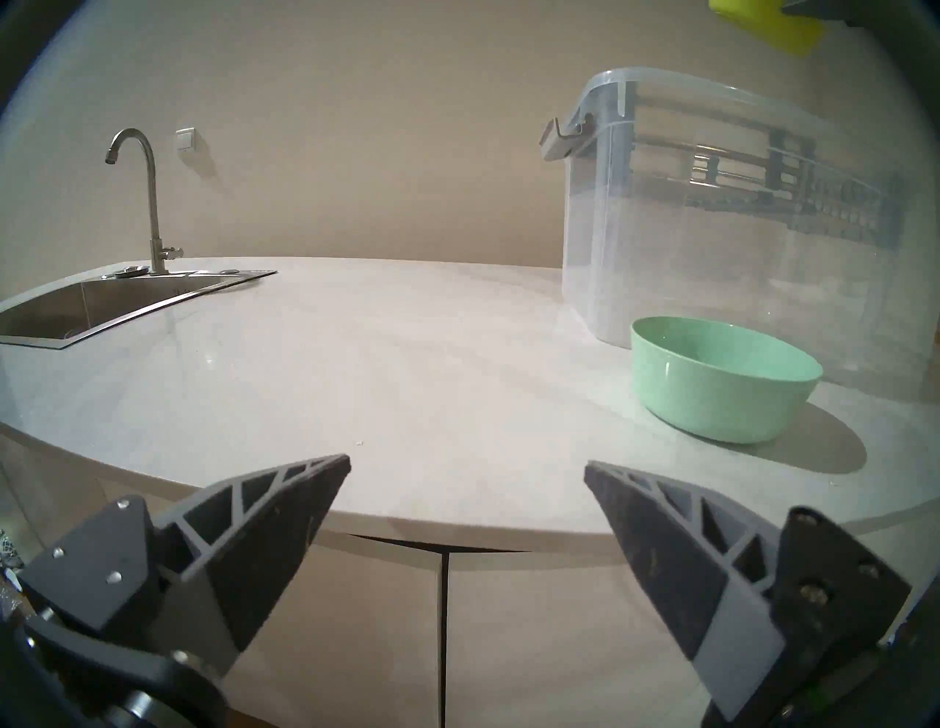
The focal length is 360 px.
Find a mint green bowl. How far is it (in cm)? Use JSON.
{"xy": [726, 382], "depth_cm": 16.4}
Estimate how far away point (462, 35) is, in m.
0.907
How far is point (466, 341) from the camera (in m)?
0.332
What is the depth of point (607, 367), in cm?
28.8
